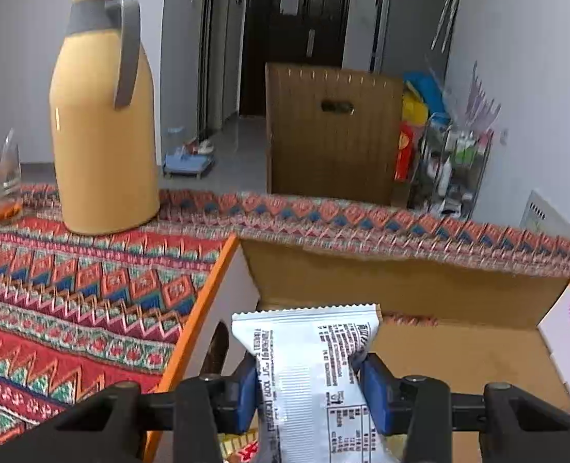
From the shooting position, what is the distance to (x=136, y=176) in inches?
17.73

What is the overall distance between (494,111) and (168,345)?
1.972m

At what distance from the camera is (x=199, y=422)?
7.5 cm

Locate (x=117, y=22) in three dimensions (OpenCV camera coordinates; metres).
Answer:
(-0.189, -0.236, 0.357)

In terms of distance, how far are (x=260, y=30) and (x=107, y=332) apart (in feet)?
15.193

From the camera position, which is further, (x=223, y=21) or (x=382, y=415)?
(x=223, y=21)

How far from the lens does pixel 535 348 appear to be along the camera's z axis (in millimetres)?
304

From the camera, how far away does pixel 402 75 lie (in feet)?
8.627

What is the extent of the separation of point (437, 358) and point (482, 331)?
6.8 centimetres

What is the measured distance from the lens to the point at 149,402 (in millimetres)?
93

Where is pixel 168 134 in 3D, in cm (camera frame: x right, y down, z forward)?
(-87.6, -73.2, 273.8)

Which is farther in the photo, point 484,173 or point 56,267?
point 484,173

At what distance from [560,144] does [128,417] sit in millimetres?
1519

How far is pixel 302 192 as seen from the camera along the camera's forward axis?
3.551 ft

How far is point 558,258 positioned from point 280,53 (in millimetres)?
4444

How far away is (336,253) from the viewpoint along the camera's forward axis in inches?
12.55

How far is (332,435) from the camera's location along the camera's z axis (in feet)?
0.392

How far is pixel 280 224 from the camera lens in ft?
1.623

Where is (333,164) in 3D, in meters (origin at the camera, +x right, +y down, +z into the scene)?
(0.134, -0.188, 1.062)

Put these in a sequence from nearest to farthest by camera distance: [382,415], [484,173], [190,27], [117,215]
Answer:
1. [382,415]
2. [117,215]
3. [484,173]
4. [190,27]

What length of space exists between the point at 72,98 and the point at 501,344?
0.517 m

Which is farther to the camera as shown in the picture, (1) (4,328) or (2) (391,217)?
(2) (391,217)

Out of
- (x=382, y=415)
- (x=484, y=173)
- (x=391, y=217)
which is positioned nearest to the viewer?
(x=382, y=415)
